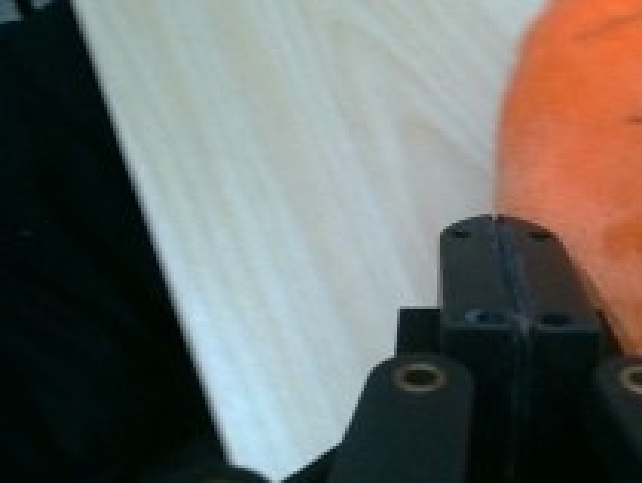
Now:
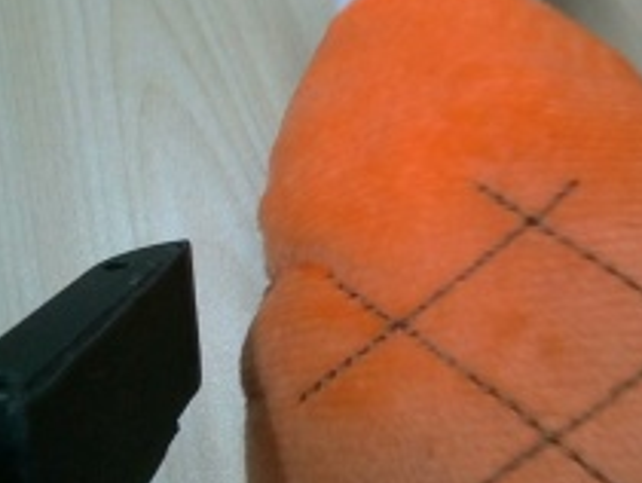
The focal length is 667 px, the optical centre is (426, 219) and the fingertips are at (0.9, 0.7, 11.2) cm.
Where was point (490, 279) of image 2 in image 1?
out of view
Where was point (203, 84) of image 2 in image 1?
[384, 17]
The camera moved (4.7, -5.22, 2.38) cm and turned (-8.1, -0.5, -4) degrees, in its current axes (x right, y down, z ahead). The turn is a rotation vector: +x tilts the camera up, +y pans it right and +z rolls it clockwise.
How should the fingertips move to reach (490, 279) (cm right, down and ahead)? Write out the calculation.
In image 1: out of view, so can't triangulate
Depth by eye: about 8.0 cm
Right of the camera = (x - centre x) * depth / focal length = (490 - 426) * 8.0 / 667 = 0.8 cm
Down from the camera = (y - centre y) * depth / focal length = (279 - 219) * 8.0 / 667 = 0.7 cm
From the fingertips = (right, down, depth) - fingertips = (0.8, 0.7, 8.0) - (0.9, 0.7, 11.2) = (-0.1, 0.0, -3.2) cm
Is that point where the fingertips would close? maybe
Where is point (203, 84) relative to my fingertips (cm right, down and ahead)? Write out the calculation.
In image 1: (384, 17)
Lens distortion: small
Corrected for the turn = (384, 17) rotated by (8.1, 0.5, 4) degrees = (406, -94)
Shift in x = 406 - 203 = 203 px
Pixels from centre = 406 - 426 = -20 px
Depth = (focal length * move right - pixels from centre * move ahead) / shift = (667 * 4.7 - (-20) * 2.38) / 203 = (3134.9 - (-47.6)) / 203 = 3182.5 / 203 = 15.7 cm
Right of the camera = (x - centre x) * depth / focal length = (203 - 426) * 15.7 / 667 = -5.2 cm
Down from the camera = (y - centre y) * depth / focal length = (84 - 219) * 15.7 / 667 = -3.2 cm
From the fingertips = (right, down, depth) - fingertips = (-5.2, -3.2, 15.7) - (0.9, 0.7, 11.2) = (-6.1, -3.9, 4.5) cm
Is that point where the fingertips would close? no
